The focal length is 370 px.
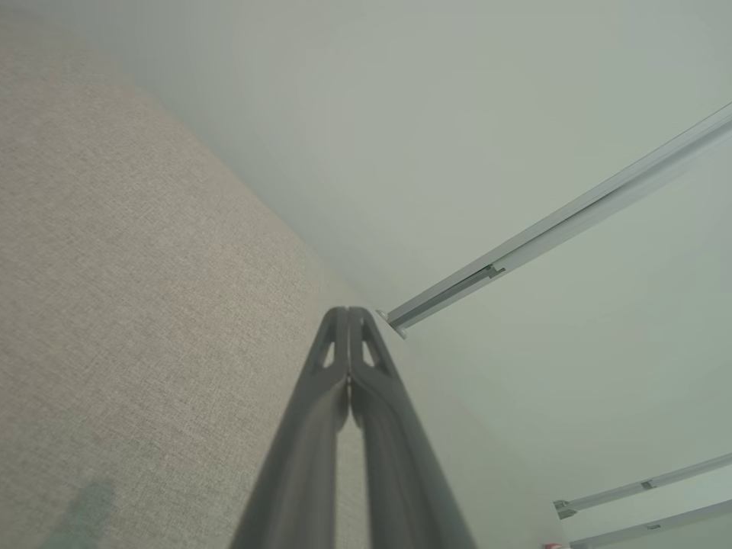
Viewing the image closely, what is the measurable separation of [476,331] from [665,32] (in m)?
0.629

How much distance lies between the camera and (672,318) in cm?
84.2

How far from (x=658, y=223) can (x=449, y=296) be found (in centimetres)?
42.9

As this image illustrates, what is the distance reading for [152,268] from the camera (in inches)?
9.73

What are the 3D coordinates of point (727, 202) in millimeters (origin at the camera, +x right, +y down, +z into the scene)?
(688, -138, 702)

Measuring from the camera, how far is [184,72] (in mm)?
592

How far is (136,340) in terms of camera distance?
0.685ft

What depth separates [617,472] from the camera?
1143 millimetres

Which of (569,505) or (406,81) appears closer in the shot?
(406,81)

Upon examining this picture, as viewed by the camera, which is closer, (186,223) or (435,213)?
(186,223)

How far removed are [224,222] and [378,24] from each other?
419 millimetres

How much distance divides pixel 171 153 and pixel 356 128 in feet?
1.197

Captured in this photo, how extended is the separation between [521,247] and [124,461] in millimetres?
763

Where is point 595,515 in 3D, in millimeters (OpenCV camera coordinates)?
(785, 821, 1215)

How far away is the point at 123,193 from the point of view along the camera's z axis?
0.872ft

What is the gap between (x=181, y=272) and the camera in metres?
0.265

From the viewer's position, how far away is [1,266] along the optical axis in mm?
176

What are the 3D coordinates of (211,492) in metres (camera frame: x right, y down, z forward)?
(-0.085, 0.120, 0.193)

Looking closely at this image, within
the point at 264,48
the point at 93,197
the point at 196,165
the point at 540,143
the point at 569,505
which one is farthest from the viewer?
the point at 569,505

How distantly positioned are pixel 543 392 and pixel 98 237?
1.046 m

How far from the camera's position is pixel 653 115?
2.043 ft

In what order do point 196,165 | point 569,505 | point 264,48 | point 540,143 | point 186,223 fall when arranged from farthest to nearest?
point 569,505, point 540,143, point 264,48, point 196,165, point 186,223
